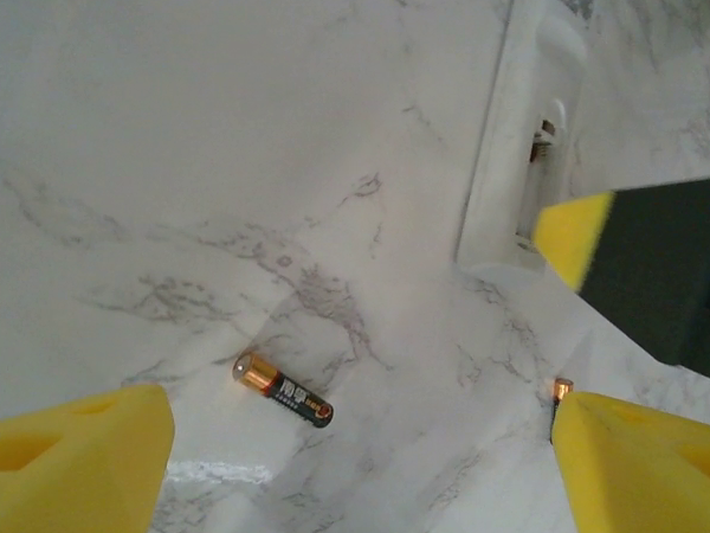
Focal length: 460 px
Next, the distance between the spot at column 45, row 23 and the dark battery located at column 281, row 389. I need it in centimetres.
12.2cm
How far is the dark battery located at column 281, row 389 from where the picture was taken, in centimetres?
15.7cm
Please report the distance between the lens and the spot at column 45, row 23. I need it in centimetres.
11.4cm
How far is the spot at column 378, row 134 from me, looking through this camera, in centimetres?
17.8cm
What is the depth value of the spot at column 537, row 393, in centimetres?
27.5cm
What's the depth to the spot at column 392, row 511, in centimetres?
21.4cm
what is distance of the spot at column 362, row 265 to the camera
I need it in centimetres.
18.3cm
Let me know the depth of the spot at column 301, row 11. I need it in centimetres.
15.2cm
